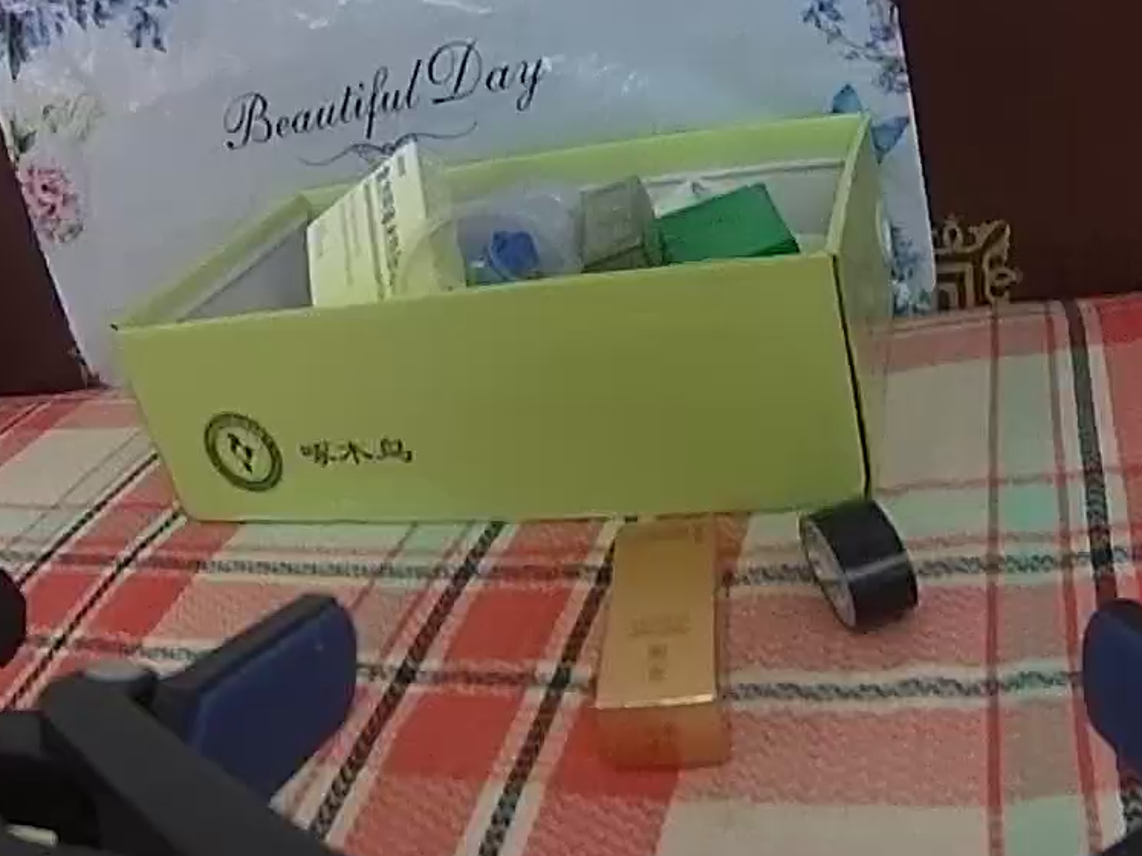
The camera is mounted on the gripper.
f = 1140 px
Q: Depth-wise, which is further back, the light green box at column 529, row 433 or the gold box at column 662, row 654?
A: The light green box, by depth.
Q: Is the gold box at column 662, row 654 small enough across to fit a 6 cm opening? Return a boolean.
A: True
